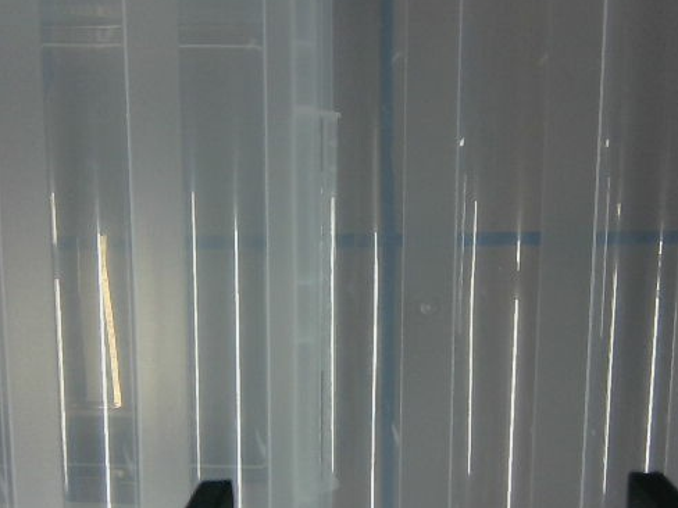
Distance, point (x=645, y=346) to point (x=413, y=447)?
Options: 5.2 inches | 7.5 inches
7.5 inches
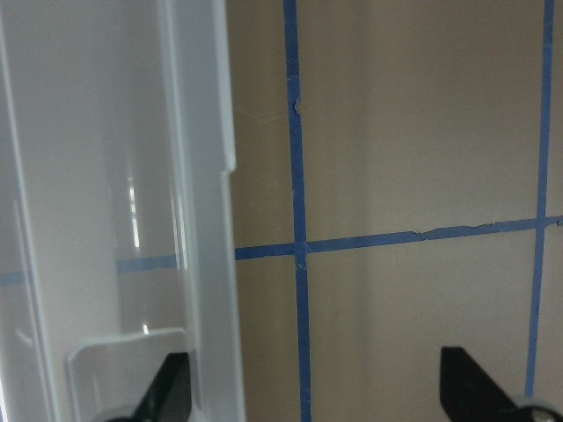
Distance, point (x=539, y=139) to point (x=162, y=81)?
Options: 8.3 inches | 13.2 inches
13.2 inches
